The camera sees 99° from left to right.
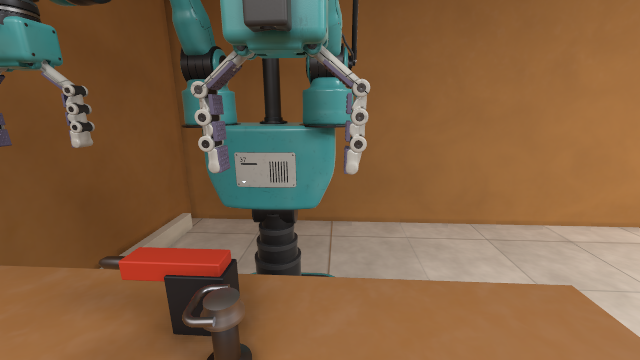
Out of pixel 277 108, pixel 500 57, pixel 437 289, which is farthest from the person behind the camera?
pixel 500 57

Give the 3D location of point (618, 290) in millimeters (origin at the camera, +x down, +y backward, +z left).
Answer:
(609, -1528, -1645)

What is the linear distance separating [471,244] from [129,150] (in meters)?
2.466

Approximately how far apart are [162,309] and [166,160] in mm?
2096

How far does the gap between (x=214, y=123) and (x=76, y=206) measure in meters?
1.682

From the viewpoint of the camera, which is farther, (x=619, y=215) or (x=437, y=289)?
(x=619, y=215)

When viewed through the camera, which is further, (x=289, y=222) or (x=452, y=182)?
(x=452, y=182)

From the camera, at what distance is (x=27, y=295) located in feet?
1.339

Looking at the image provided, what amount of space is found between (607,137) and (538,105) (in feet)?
1.991

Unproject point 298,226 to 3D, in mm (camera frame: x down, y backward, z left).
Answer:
(400, -2387, 185)

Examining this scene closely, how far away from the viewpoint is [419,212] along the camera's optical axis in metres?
2.419

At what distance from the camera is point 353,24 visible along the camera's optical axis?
29.47 inches

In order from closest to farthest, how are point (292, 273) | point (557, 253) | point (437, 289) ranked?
1. point (437, 289)
2. point (292, 273)
3. point (557, 253)

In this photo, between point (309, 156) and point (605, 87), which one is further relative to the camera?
point (605, 87)

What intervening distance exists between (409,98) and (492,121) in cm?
68.0

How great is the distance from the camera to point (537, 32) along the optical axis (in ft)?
6.615

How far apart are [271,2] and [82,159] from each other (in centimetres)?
177.7

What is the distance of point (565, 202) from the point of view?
230.9 cm

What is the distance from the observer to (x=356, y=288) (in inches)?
16.48

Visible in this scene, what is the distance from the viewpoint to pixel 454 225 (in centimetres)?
238.4

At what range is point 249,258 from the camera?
1882 millimetres

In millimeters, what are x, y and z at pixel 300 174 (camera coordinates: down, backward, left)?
(-16, -803, 56)

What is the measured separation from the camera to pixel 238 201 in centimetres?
83.5
